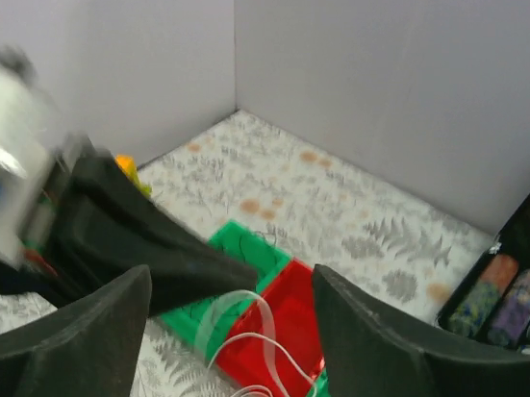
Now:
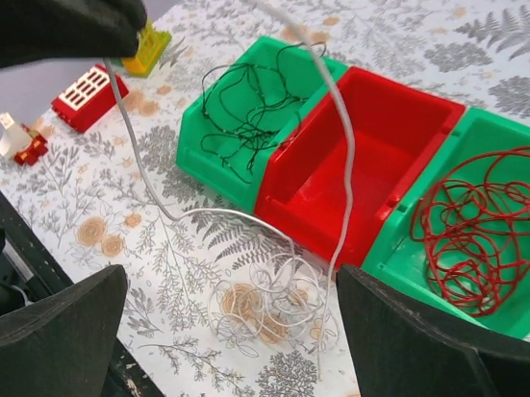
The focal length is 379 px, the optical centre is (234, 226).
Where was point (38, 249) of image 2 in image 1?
hidden
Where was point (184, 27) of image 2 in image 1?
[163, 182]
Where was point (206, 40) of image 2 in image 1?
[180, 198]
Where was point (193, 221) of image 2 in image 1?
[162, 359]
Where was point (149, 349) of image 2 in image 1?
out of view
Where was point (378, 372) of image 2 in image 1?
on the gripper
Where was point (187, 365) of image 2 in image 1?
out of view
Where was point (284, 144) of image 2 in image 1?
[244, 315]
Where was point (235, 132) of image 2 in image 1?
hidden
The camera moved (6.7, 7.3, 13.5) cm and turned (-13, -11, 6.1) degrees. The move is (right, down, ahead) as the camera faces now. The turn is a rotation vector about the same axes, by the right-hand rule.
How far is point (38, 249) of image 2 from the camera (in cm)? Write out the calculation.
Match in image 1: hidden, so can't triangulate
Depth by eye ≈ 48.1 cm
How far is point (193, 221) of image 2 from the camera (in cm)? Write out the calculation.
Match in image 1: (162, 359)
Lens distortion: small
Corrected for the turn = (162, 359) rotated by (13, 11, -6.1) degrees = (247, 269)
Shift in x = 247 − 193 = 54 px
Pixels from centre = 247 − 234 = 13 px
Depth = (focal length × move right − pixels from centre × move ahead) / shift = (379 × 6.7 − 13 × 13.5) / 54 = (2539.3 − 175.5) / 54 = 2363.8 / 54 = 43.8 cm
